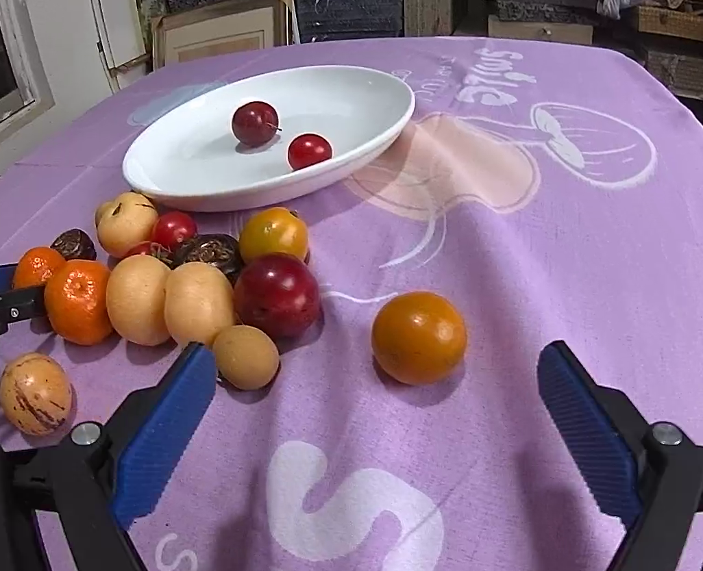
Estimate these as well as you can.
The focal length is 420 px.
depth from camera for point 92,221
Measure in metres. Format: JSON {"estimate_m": 0.319}
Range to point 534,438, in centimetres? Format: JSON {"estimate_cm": 14.8}
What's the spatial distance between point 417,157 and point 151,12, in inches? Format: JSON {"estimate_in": 68.9}
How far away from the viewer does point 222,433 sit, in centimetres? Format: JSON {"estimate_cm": 17.2}
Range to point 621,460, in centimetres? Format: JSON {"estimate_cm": 6.5}
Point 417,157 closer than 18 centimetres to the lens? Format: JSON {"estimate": false}
